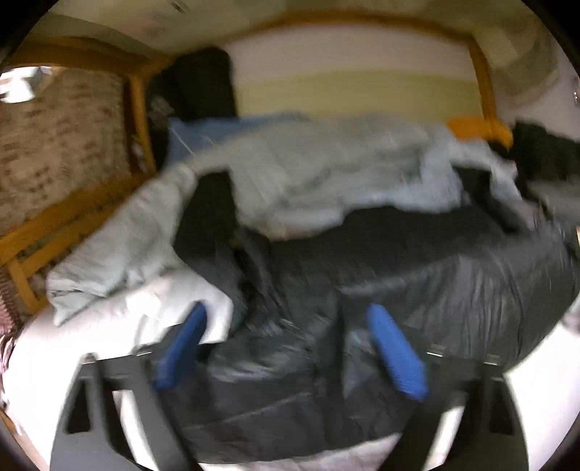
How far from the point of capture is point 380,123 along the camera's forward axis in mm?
694

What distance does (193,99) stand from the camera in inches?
33.62

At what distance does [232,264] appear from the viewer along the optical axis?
31.5 centimetres

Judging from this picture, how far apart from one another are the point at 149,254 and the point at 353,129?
2.420ft

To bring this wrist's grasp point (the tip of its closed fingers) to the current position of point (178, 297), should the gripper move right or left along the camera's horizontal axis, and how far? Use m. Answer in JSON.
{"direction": "left", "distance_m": 0.194}

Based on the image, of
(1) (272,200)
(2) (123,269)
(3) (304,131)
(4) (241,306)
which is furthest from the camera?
(3) (304,131)

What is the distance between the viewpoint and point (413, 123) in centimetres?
66.5

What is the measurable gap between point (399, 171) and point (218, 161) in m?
0.589

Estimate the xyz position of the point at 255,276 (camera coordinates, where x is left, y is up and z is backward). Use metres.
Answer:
(0.046, -0.049, -0.299)

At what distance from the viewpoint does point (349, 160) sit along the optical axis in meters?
0.617

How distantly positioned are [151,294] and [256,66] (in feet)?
3.477

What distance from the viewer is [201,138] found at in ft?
2.854

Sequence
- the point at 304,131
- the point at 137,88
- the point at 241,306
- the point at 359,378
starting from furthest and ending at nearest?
1. the point at 137,88
2. the point at 304,131
3. the point at 241,306
4. the point at 359,378

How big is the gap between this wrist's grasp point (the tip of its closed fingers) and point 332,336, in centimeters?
12.4

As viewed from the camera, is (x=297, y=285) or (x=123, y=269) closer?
(x=297, y=285)

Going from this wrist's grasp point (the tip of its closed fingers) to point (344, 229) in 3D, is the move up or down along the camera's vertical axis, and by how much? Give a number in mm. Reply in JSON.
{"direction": "up", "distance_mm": 58}

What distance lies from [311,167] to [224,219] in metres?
0.274

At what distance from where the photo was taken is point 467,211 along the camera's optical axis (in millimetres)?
377

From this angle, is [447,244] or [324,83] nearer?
[447,244]

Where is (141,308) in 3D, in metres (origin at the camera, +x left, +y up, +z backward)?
(0.266, -0.122, -0.327)

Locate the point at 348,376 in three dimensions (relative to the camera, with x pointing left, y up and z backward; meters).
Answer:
(-0.055, -0.125, -0.172)

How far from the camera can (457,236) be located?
0.318 metres

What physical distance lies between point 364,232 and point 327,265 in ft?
0.367

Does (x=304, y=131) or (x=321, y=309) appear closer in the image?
(x=321, y=309)

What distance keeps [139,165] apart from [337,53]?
117.3 cm

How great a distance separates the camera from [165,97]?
2.710ft

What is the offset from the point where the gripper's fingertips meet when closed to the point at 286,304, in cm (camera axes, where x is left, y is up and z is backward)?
(0.3, -4.2, -13.2)
